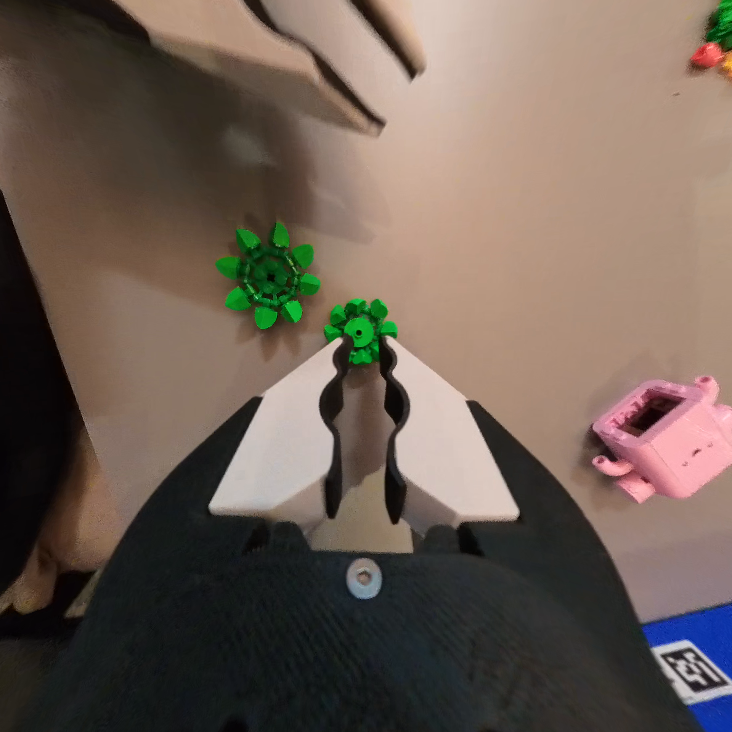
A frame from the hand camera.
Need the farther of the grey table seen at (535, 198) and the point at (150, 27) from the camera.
the grey table seen at (535, 198)
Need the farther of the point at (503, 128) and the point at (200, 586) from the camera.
the point at (503, 128)
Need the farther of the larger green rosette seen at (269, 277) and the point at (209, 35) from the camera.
the larger green rosette seen at (269, 277)
